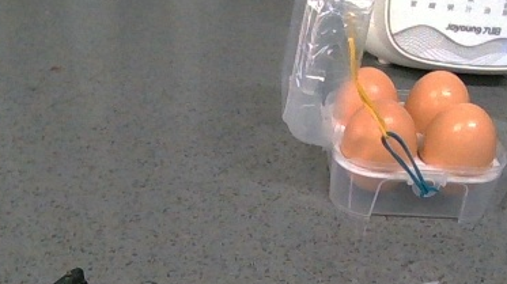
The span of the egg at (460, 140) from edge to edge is 4 cm.
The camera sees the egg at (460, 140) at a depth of 30 cm.
